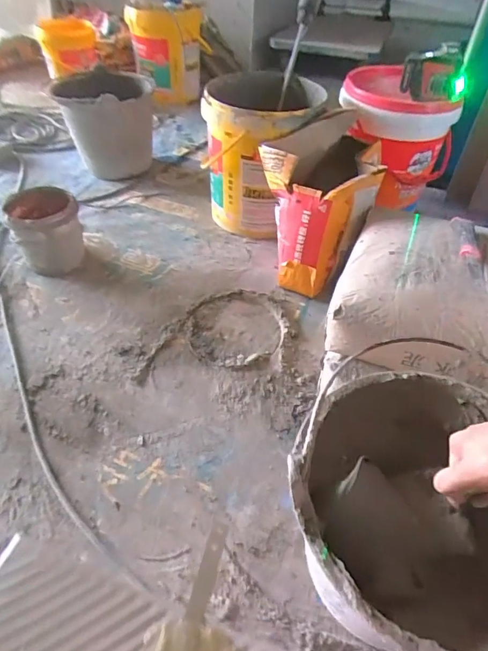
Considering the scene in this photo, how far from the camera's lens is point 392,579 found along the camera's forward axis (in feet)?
1.34

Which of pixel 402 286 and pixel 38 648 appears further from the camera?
pixel 402 286

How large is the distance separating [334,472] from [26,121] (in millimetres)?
1610

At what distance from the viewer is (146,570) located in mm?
596

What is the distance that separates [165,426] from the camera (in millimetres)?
755

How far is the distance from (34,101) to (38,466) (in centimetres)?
158.2

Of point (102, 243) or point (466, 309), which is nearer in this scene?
point (466, 309)

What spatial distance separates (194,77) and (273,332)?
1249 millimetres

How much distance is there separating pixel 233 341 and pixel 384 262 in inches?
14.04

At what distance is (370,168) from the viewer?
2.850 feet

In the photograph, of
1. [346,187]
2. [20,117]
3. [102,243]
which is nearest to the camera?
[346,187]

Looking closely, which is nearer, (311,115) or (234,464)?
(234,464)

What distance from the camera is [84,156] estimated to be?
4.128 feet

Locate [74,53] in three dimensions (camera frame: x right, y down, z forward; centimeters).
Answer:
(-61.5, -98.9, 152.1)

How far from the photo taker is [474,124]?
1.15m

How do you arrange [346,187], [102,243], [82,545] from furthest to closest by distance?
[102,243], [346,187], [82,545]

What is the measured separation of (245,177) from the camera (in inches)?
39.55

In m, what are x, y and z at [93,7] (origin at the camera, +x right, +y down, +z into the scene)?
(-0.677, -1.427, 1.875)

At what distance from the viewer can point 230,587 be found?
23.00 inches

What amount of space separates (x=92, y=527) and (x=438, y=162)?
116.0 centimetres

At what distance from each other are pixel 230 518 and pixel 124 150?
3.419 ft

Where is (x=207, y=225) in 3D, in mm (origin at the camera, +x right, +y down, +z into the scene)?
(-101, -280, 1171)

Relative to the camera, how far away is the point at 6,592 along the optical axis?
0.918 ft
